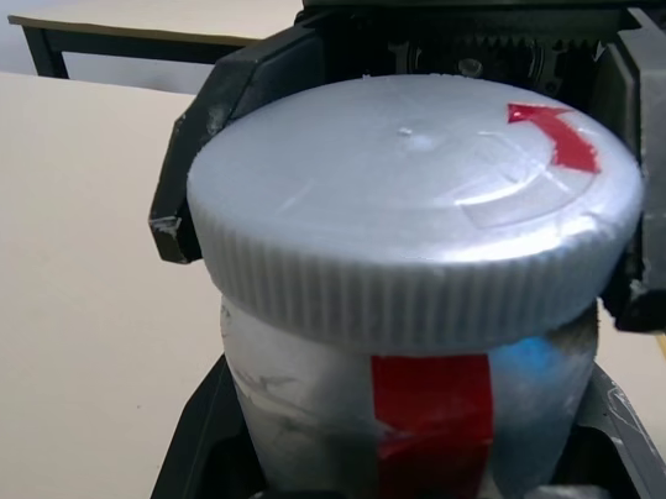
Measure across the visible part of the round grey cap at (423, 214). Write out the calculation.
True size ≈ 5.5 cm
Edges: (193, 214), (638, 214)
Apparent size = 638 − 193 = 445 px
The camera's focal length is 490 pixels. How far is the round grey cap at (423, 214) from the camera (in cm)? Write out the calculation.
Distance from the camera = focal length × true size / apparent size = 490 × 5.5 / 445 = 6.1 cm
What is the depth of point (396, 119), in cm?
7.6
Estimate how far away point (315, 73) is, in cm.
12.0
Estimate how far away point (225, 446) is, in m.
0.080
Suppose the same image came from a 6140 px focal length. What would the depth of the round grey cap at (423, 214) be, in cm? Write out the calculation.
Distance from the camera = focal length × true size / apparent size = 6140 × 5.5 / 445 = 75.9 cm
